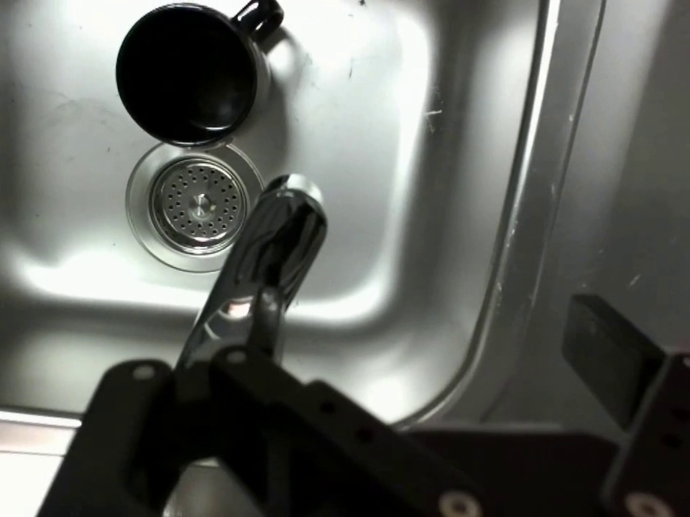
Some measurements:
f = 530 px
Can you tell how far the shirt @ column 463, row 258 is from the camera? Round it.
I can't tell, because I don't see any shirt.
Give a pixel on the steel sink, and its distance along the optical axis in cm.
column 542, row 144, 31 cm
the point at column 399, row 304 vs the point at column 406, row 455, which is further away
The point at column 399, row 304
